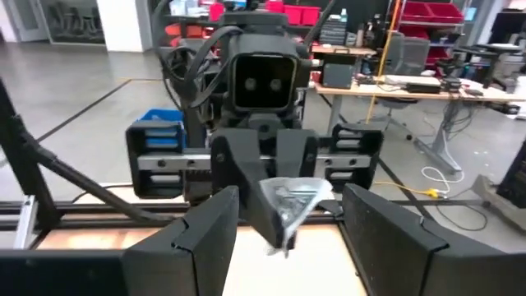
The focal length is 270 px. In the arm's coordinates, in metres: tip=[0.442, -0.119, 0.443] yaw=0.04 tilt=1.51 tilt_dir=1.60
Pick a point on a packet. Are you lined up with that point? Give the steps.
Packet: pixel (289, 200)
Spot straight below the gripper: (283, 250)
Error right in the image ≈ 0.004 m
Error up in the image ≈ 0.024 m
Image right, in the arm's axes = (cos(yaw), sin(yaw)) = (cos(0.04), sin(0.04)) = (0.999, 0.040)
Image up, in the arm's axes = (-sin(yaw), cos(yaw)) = (-0.040, 0.999)
Move = error right × image right + error up × image up = 0.004 × (0.999, 0.040) + 0.024 × (-0.040, 0.999) = (0.003, 0.024) m
Goal = tip + move = (0.442, -0.119) + (0.003, 0.024) = (0.445, -0.095) m
Distance to move = √(0.003² + 0.024²) = 0.024 m
Lined up (within 0.02 m)? 0.024 ≥ 0.02, so no
